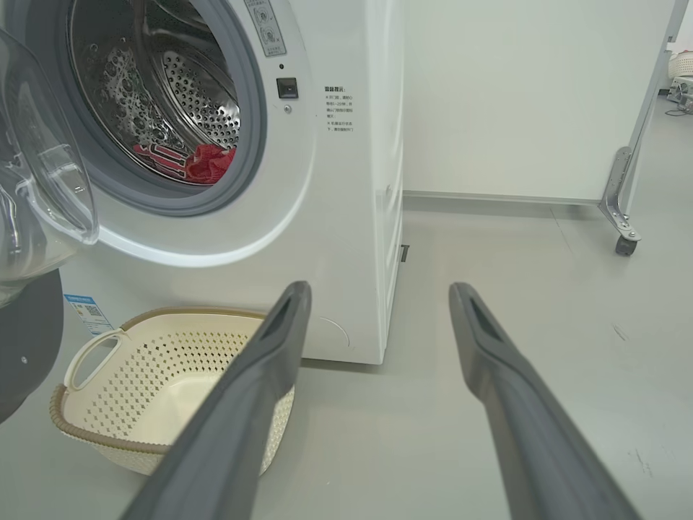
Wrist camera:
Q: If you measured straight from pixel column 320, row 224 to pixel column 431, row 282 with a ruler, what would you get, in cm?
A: 45.2 centimetres
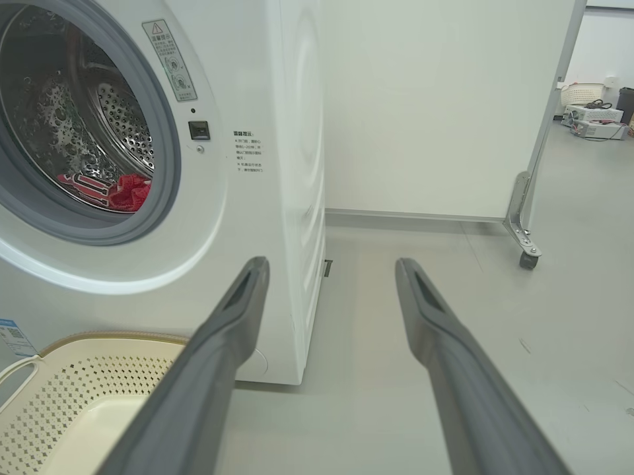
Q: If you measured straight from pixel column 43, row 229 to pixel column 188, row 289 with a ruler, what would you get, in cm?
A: 22.1 centimetres
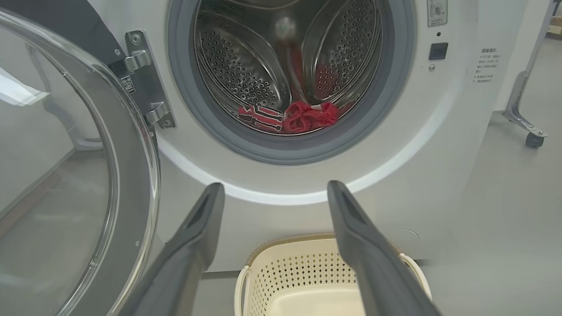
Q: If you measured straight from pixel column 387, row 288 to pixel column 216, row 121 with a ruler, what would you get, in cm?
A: 36.5 centimetres
